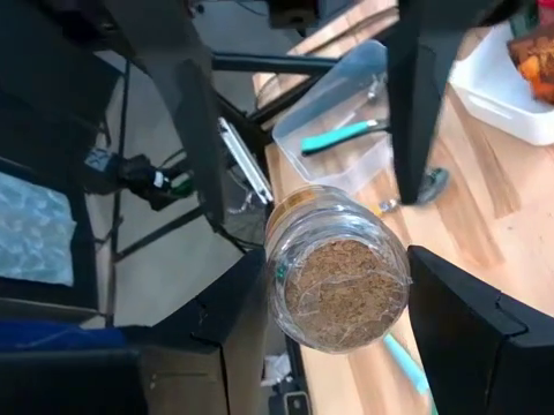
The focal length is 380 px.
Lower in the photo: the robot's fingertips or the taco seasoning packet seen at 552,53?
the robot's fingertips
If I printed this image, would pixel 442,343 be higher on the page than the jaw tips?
no
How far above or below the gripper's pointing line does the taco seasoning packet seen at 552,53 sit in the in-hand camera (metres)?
up 0.066 metres
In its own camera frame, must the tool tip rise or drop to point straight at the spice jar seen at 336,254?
up
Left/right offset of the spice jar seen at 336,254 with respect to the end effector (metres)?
left 0.003 metres
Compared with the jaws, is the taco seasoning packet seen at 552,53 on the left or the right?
right
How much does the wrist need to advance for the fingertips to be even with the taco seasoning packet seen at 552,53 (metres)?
0.299 metres
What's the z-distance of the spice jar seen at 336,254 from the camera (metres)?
0.092 metres
